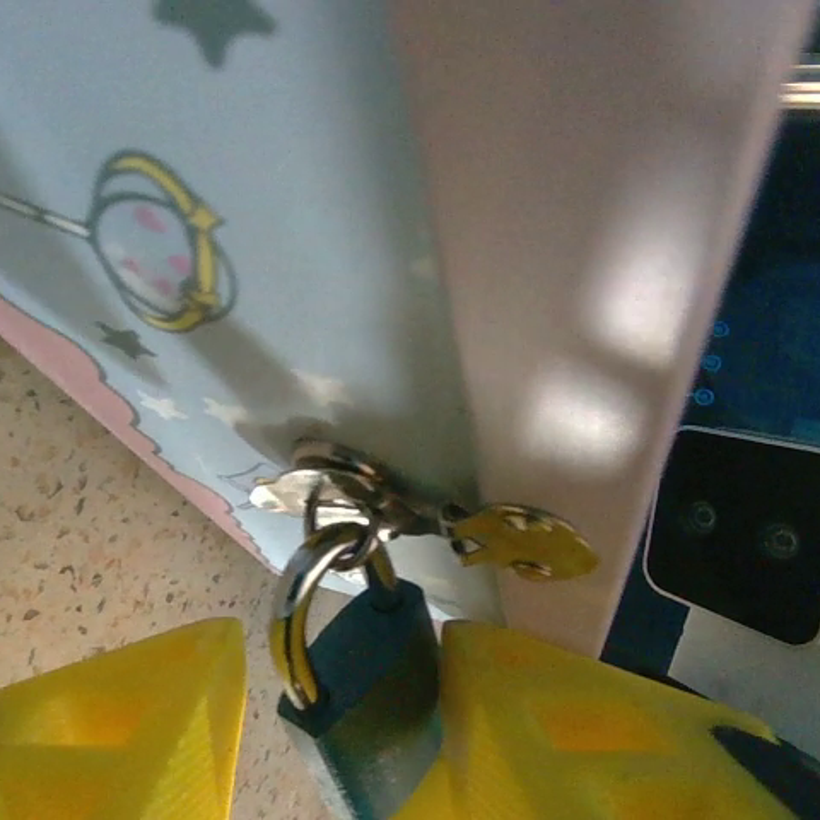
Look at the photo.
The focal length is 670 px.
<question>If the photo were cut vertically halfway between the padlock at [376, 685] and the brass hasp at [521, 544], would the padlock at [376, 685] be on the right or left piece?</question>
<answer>Left.</answer>
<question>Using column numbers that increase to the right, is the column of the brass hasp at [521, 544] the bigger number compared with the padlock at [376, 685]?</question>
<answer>Yes.</answer>
